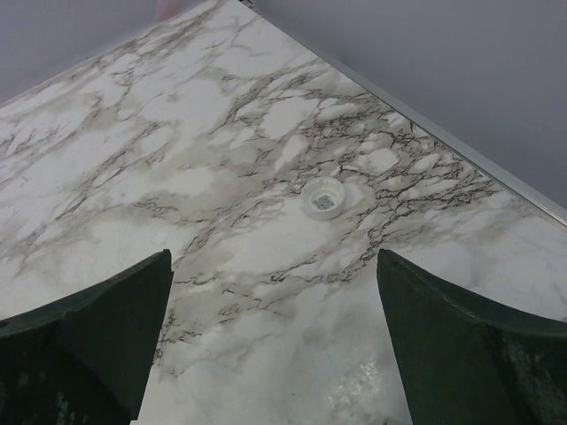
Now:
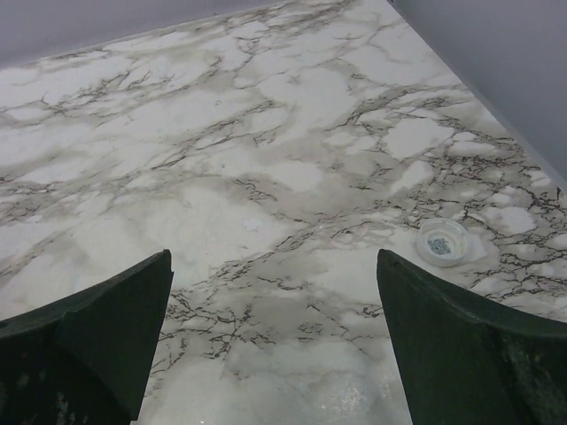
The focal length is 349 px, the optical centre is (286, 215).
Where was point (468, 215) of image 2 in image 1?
[343, 168]
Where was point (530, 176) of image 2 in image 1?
[387, 119]
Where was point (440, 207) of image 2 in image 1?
[319, 169]
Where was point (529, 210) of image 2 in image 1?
[391, 148]
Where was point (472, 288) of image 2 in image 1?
[358, 228]
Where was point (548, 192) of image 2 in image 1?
[404, 128]
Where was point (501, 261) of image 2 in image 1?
[377, 198]
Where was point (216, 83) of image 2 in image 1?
[101, 122]
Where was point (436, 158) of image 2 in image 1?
[308, 128]
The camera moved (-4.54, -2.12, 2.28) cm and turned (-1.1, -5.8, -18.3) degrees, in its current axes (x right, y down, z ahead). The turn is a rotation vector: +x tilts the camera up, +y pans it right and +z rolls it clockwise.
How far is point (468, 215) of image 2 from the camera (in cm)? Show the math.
Same point in image 1: (343, 168)
Lens distortion: small
With the camera's turn undone = (343, 168) rotated by (1.1, 5.8, 18.3) degrees = (393, 187)
Shift in x = 393 - 468 = -75 px
Pixels from centre = 393 - 286 = 107 px
Depth = (focal length · move right - pixels from centre · move ahead) / shift = (349 · (-4.54) - 107 · 2.28) / (-75) = (-1584.46 - 243.96) / (-75) = -1828.42 / (-75) = 24.4 cm
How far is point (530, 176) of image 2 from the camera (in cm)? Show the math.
Same point in image 1: (387, 119)
Lens distortion: small
With the camera's turn undone = (387, 119) rotated by (1.1, 5.8, 18.3) degrees = (454, 152)
Shift in x = 454 - 530 = -76 px
Pixels from centre = 454 - 286 = 168 px
Depth = (focal length · move right - pixels from centre · move ahead) / shift = (349 · (-4.54) - 168 · 2.28) / (-76) = (-1584.46 - 383.04) / (-76) = -1967.5 / (-76) = 25.9 cm
